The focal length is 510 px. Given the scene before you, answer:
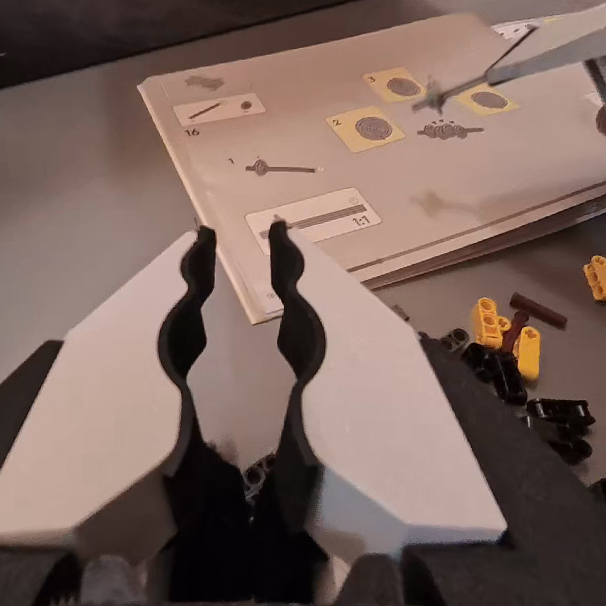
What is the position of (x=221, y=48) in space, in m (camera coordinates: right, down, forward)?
(-0.059, -0.177, 0.346)

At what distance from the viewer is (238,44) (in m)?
0.352

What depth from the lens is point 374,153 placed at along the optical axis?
11.40 inches

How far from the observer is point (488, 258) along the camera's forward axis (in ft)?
0.857

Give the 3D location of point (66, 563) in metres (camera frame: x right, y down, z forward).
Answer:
(-0.029, 0.031, 0.059)

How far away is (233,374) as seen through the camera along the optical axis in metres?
0.200

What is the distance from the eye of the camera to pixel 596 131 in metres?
0.313

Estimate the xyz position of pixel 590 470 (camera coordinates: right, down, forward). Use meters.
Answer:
(0.103, 0.061, 0.201)

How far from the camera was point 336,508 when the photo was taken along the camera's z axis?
0.230 feet

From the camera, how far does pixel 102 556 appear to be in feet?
0.201

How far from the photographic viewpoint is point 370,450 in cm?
7.7

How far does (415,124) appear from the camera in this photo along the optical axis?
1.006 feet
